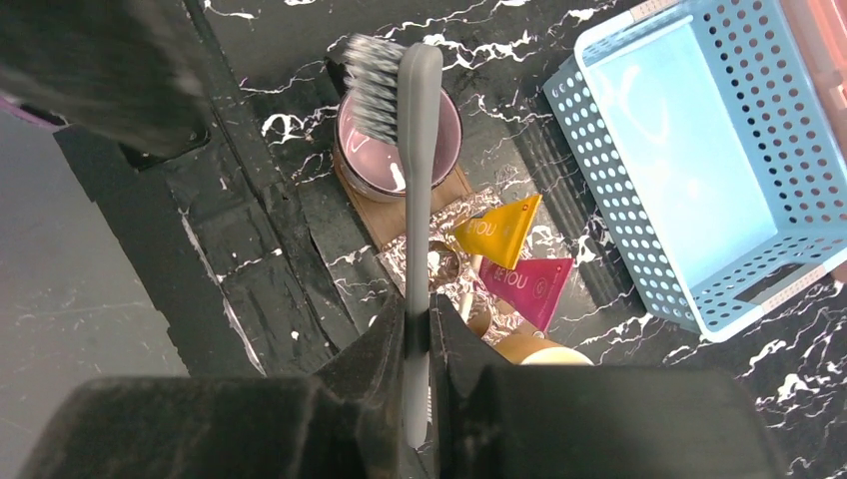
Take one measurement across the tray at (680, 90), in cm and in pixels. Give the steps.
Real size ≈ 21.7 cm
Edges: (601, 210), (820, 107)
Size in the image = √((820 - 601)² + (210 - 107)²) = 242 px
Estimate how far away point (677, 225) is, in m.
0.46
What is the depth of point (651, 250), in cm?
39.4
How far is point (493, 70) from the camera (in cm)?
42.8
